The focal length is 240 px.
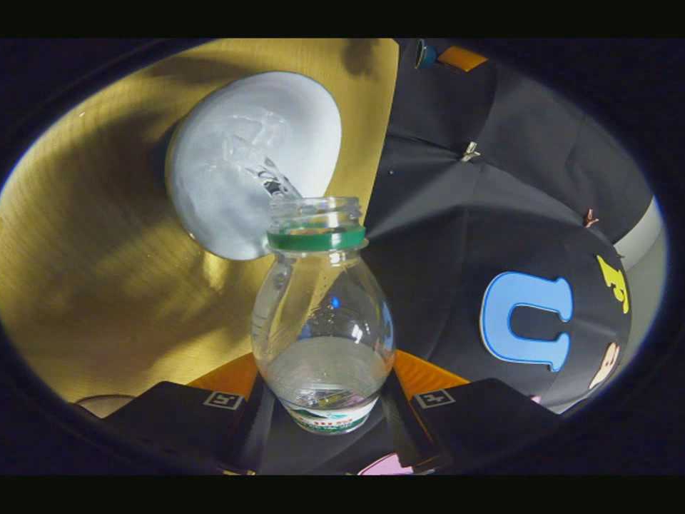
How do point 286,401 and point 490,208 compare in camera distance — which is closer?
point 286,401

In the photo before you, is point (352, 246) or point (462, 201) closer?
point (352, 246)

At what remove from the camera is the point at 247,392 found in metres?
0.081

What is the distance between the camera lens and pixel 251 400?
75mm

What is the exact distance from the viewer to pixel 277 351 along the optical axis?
0.087 metres

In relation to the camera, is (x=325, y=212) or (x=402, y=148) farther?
(x=402, y=148)

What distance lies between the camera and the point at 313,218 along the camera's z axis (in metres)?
0.083

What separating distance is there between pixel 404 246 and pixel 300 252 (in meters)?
0.649

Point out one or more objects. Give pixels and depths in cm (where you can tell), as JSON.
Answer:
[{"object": "bottle", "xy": [321, 314], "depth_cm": 8.6}, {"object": "teacup", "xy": [239, 157]}]

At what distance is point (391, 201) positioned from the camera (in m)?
0.685

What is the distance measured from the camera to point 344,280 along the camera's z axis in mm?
89

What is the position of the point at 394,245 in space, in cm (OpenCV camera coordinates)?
(15.9, -4.0, 69.7)

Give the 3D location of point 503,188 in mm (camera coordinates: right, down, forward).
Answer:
(585, -296, 672)

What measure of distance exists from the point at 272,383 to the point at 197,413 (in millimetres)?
42

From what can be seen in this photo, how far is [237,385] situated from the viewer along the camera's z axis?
0.277 ft

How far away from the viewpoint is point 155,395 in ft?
0.177

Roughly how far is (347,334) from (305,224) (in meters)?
0.050

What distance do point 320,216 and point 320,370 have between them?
0.070 m
